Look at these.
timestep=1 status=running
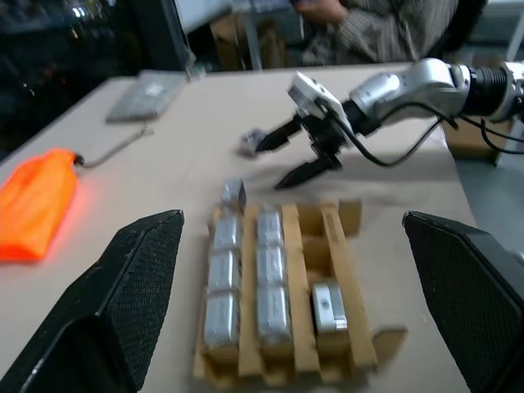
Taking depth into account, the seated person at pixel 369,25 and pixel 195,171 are 72.3 centimeters apart.
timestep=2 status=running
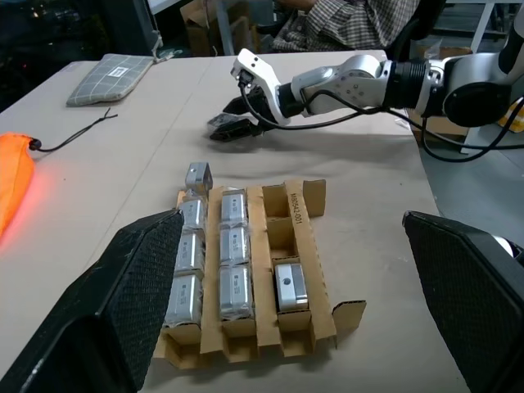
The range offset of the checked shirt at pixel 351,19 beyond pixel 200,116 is 34.0 centimeters.
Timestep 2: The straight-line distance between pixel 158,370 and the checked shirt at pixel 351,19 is 95.9 centimeters.
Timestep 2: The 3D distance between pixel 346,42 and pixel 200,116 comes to 58.4 centimeters.
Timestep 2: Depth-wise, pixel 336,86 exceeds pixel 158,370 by 14.4 centimeters.
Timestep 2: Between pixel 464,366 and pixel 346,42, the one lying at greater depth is pixel 346,42.
